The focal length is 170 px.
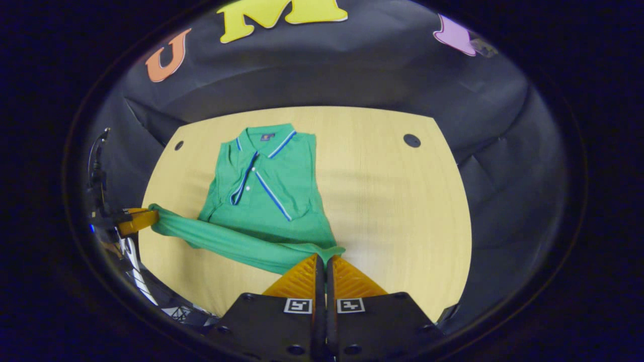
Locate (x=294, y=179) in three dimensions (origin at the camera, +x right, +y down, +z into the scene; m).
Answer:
(-0.063, -0.014, 0.352)

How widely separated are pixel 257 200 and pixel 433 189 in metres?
0.416

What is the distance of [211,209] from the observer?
31.9 centimetres

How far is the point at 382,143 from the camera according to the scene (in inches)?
15.55

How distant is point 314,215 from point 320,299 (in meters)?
0.246

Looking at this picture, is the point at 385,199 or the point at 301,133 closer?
the point at 385,199

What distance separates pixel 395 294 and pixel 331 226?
0.819 ft

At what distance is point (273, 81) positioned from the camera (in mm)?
372

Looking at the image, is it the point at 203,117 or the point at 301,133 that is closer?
the point at 301,133

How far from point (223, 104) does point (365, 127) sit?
20.11 inches

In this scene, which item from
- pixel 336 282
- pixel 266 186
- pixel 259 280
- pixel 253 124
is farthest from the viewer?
pixel 253 124

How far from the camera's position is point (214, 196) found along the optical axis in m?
0.335

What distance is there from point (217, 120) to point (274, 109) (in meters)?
0.248

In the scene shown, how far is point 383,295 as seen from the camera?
0.064 meters

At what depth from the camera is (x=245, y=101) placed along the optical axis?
0.447 meters

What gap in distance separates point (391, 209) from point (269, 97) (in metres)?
0.516

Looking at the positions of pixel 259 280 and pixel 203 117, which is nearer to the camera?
pixel 259 280

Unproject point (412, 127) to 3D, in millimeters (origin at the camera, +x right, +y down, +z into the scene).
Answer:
(280, -207, 421)

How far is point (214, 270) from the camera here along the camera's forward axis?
0.262 meters

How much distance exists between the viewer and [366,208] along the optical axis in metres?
0.322

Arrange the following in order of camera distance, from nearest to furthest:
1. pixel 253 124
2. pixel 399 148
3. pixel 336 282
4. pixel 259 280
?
pixel 336 282 < pixel 259 280 < pixel 399 148 < pixel 253 124

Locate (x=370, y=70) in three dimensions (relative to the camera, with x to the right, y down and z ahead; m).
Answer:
(0.129, -0.355, 0.318)

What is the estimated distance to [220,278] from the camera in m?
0.255
